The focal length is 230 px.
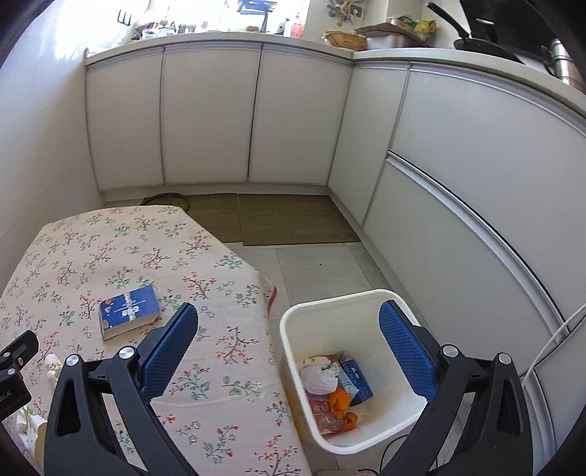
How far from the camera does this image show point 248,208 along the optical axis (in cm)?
100.2

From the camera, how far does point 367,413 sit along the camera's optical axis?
38.0 centimetres

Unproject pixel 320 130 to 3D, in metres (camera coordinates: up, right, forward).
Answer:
(0.508, 0.145, 0.933)

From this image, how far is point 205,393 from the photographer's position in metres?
0.202

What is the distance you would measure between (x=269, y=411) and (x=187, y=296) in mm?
199

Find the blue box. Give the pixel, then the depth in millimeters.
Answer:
(128, 311), 241 millimeters

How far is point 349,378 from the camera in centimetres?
41.2

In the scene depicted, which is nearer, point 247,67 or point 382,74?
point 382,74

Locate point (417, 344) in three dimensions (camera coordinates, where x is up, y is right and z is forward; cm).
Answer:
(-3.9, 4.9, 7.0)

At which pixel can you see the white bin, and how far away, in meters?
(352,366), 0.441 meters

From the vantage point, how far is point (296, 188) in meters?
1.131

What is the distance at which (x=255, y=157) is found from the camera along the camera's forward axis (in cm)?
95.8

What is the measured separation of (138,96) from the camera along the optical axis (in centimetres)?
62.7

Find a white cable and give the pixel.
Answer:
(557, 332)

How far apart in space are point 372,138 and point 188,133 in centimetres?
73.8

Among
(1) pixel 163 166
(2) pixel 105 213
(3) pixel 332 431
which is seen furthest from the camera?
(1) pixel 163 166

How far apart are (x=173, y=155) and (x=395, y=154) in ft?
2.891

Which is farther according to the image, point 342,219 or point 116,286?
point 342,219

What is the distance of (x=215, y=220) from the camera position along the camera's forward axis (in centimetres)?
90.1

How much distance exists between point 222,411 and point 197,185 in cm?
99.3
